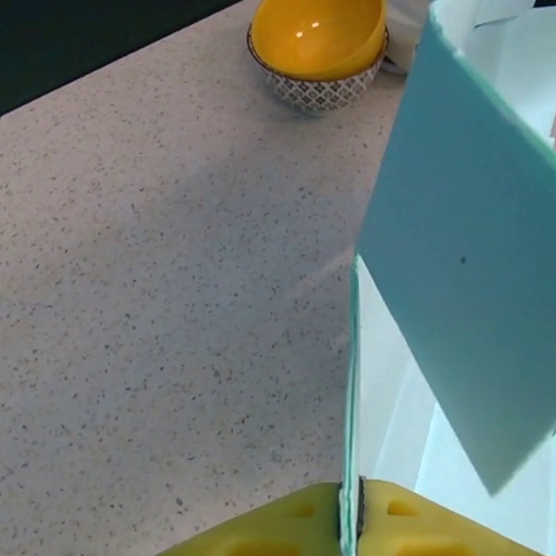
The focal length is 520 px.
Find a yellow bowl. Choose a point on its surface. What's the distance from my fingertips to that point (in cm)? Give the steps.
Where the fingertips would meet: pixel (350, 512), depth ≈ 9.3 cm
Yellow bowl: pixel (306, 39), depth ≈ 45.0 cm
Forward = object depth - fingertip depth = 45.0 - 9.3 = 35.7 cm
Right of the fingertips ≈ -3.3 cm
Down from the fingertips ≈ -27.8 cm
Straight-line distance = √(forward² + right² + down²) = √(35.7² + (-3.3)² + (-27.8)²) = 45.4 cm
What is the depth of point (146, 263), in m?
0.401
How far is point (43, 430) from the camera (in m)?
0.342
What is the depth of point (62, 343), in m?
0.371
